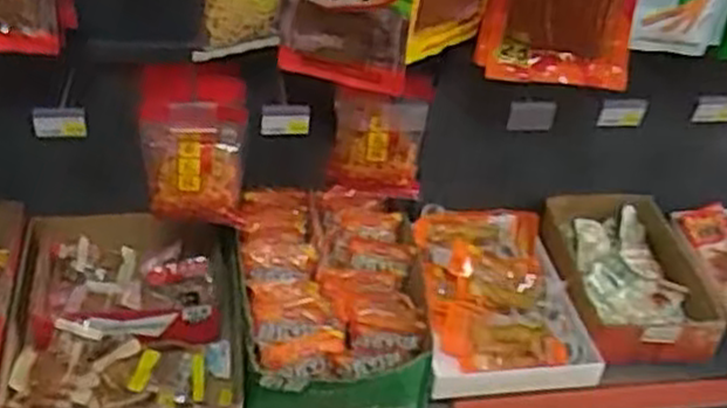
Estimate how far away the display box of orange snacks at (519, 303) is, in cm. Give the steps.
Edges: (506, 210), (506, 395)
Real span ≈ 29.7 cm
Apparent span = 395 − 210 = 185 px
Focal length ≈ 840 px
Depth = focal length × real span / apparent span = 840 × 29.7 / 185 = 134.9 cm
